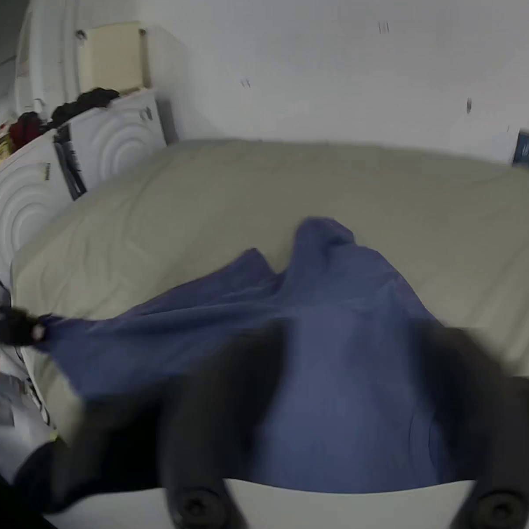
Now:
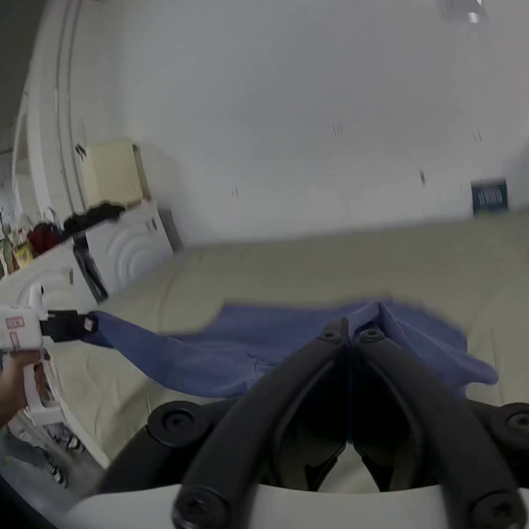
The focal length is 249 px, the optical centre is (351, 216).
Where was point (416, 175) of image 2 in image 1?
[462, 103]
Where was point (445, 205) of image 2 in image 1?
[485, 146]
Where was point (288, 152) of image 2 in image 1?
[316, 45]
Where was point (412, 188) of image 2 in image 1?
[454, 116]
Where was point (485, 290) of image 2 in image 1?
out of view
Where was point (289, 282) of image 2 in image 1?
[290, 190]
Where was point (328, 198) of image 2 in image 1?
[353, 105]
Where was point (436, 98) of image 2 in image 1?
[505, 27]
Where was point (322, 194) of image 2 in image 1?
[347, 99]
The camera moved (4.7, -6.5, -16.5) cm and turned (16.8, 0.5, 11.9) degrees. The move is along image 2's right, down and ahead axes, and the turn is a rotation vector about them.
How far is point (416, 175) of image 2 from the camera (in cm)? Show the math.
In image 1: (462, 103)
Lens distortion: too large to triangulate
Depth by eye ≈ 109.6 cm
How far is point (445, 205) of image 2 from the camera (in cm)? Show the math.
In image 1: (485, 146)
Lens distortion: too large to triangulate
Depth by eye ≈ 111.0 cm
